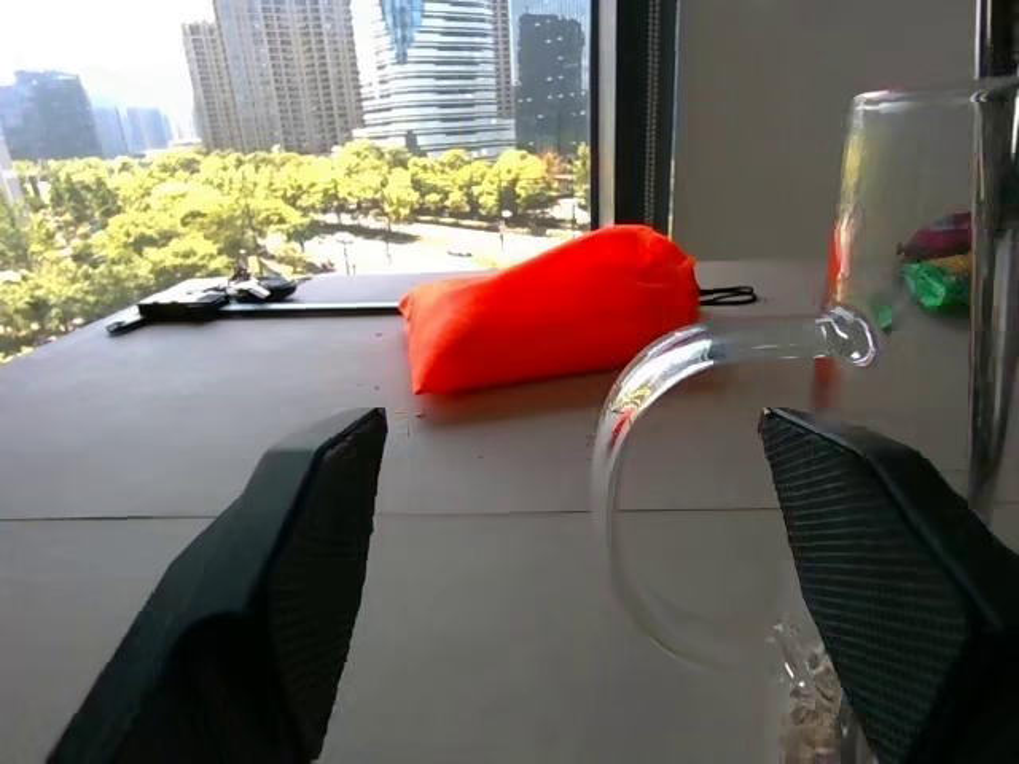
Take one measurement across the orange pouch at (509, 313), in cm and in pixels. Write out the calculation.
Actual size ~ 15.6 cm
Endpoints: (408, 330), (696, 284)
Apparent size = sqrt((696 - 408)**2 + (330 - 284)**2) = 292 px
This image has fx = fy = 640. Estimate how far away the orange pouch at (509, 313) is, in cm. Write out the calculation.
Depth = focal length * actual size / apparent size = 640 * 15.6 / 292 = 34.2 cm
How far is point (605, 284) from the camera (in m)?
0.33
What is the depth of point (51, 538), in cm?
22.2
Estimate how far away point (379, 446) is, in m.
0.10
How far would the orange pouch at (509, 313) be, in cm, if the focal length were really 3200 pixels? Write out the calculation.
Depth = focal length * actual size / apparent size = 3200 * 15.6 / 292 = 171.0 cm
